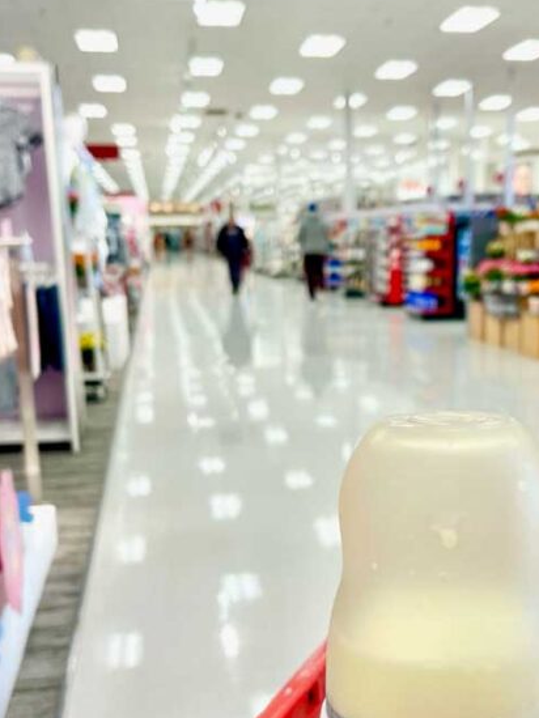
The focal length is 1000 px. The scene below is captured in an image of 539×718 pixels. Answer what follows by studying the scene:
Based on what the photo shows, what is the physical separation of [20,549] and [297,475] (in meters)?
2.43

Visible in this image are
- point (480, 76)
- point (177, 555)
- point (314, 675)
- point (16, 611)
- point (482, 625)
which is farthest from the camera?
point (480, 76)

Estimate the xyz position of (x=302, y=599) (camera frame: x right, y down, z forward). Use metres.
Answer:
(0.11, 0.82, 3.35)

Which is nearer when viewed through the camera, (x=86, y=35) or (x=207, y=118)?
(x=86, y=35)

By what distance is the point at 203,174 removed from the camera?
1603 inches

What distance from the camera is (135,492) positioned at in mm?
4902

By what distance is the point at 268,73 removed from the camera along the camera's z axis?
17957 mm

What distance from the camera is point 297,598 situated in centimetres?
336

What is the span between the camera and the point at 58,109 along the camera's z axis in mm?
6131

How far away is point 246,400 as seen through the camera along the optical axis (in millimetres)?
7501

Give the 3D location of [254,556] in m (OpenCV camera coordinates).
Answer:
(-0.06, 0.76, 3.81)

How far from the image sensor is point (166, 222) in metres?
54.7

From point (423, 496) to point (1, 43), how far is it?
50.7 ft

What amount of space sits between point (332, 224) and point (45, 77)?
1791cm

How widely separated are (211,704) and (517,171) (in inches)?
812

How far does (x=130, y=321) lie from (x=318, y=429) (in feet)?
32.7

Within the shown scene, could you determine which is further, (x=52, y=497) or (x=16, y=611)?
(x=52, y=497)

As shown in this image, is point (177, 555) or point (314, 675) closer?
point (314, 675)

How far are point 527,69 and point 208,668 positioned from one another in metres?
16.4

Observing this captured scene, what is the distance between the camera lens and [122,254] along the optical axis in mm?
15971

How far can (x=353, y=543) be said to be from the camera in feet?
1.73

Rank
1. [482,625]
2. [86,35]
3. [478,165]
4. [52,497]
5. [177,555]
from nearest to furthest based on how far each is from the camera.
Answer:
1. [482,625]
2. [177,555]
3. [52,497]
4. [86,35]
5. [478,165]

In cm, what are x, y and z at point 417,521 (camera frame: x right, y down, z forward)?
(7, 8, 49)
